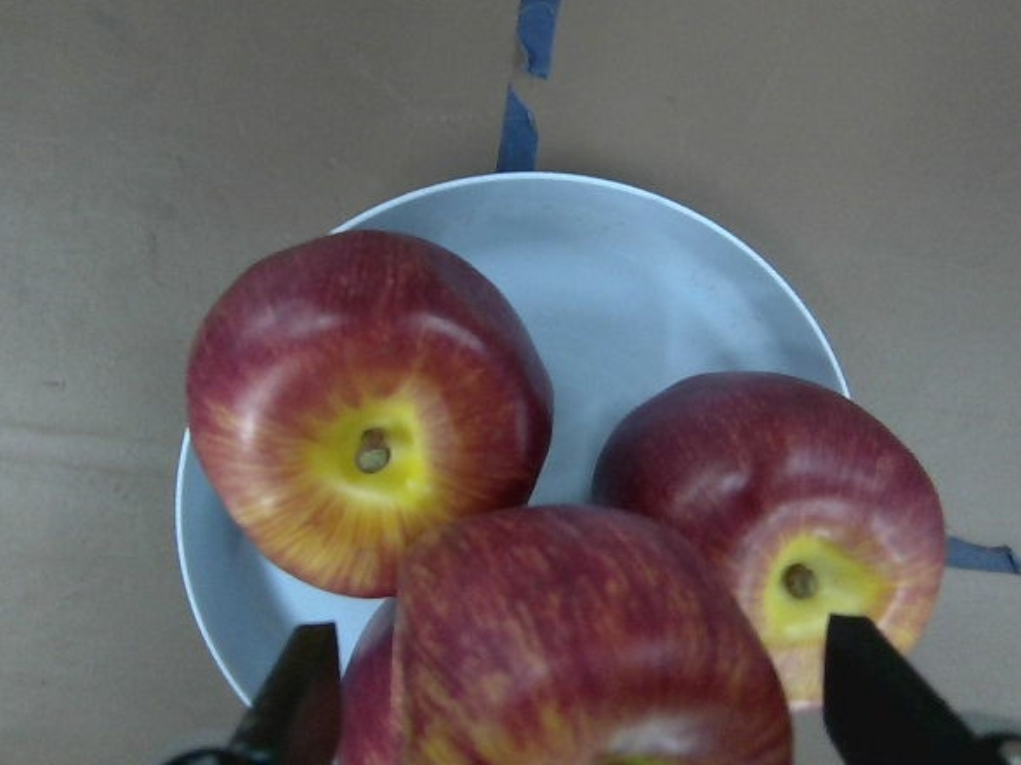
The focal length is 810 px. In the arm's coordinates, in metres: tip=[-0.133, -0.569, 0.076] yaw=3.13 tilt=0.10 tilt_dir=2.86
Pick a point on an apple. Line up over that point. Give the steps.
Apple: at (584, 628)
Where the gripper would land: (535, 514)
Gap right in the image ≈ -0.006 m (as if seen from straight overhead; perspective puts the point's pixel right of the landing spot)
Gap up in the image ≈ 0.024 m (as if seen from straight overhead; perspective puts the point's pixel below the landing spot)
Image right, in the arm's axes = (cos(yaw), sin(yaw)) = (cos(3.13), sin(3.13)) = (-1.000, 0.012)
Image up, in the arm's axes = (-sin(yaw), cos(yaw)) = (-0.012, -1.000)
Move = gap right · image right + gap up · image up = -0.006 · (-1.000, 0.012) + 0.024 · (-0.012, -1.000) = (0.006, -0.024) m
New position = tip + move = (-0.133, -0.569) + (0.006, -0.024) = (-0.127, -0.593) m
Length of the move = √(0.006² + (-0.024)²) = 0.025 m
Lined up before moving (within 0.02 m)? 0.025 ≥ 0.02, so no
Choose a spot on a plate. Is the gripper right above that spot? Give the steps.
Plate: at (636, 280)
Where the gripper would land: (535, 514)
Gap right in the image ≈ 0.027 m
Gap up in the image ≈ 0.068 m
Image right, in the arm's axes = (cos(yaw), sin(yaw)) = (cos(3.13), sin(3.13)) = (-1.000, 0.012)
Image up, in the arm's axes = (-sin(yaw), cos(yaw)) = (-0.012, -1.000)
Move = gap right · image right + gap up · image up = 0.027 · (-1.000, 0.012) + 0.068 · (-0.012, -1.000) = (-0.028, -0.068) m
New position = tip + move = (-0.133, -0.569) + (-0.028, -0.068) = (-0.161, -0.637) m
Length of the move = √((-0.028)² + (-0.068)²) = 0.074 m
Lined up (within 0.02 m)? 0.074 ≥ 0.02, so no
